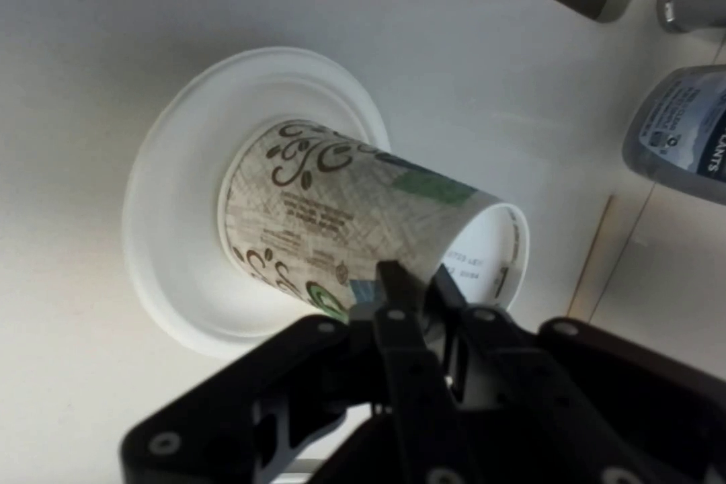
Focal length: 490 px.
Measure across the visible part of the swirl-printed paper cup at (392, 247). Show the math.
Physical size ≈ 13.2 cm
Edge pixels: (225, 178), (513, 297)
Apparent size = sqrt((513 - 225)^2 + (297 - 178)^2) = 312 px
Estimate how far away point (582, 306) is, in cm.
38.9
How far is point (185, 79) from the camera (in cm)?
22.9
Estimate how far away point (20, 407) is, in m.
0.255
